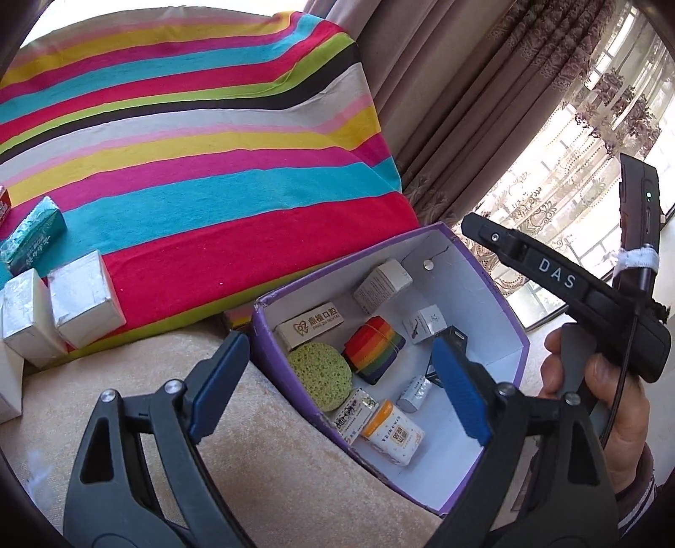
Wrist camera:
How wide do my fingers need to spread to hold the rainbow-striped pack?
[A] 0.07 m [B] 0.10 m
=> A
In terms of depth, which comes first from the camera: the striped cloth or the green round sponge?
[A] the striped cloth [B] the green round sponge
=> A
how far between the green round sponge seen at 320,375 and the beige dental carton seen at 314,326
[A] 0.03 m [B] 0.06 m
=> B
